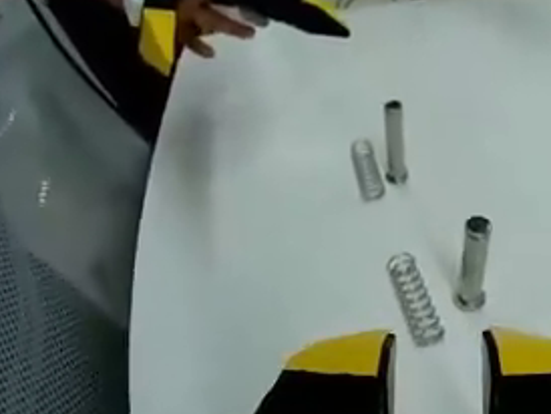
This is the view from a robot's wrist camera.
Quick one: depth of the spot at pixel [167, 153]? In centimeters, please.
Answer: approximately 38.0 cm
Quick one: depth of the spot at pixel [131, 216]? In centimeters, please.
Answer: approximately 34.3 cm
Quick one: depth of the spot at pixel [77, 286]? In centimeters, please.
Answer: approximately 26.9 cm
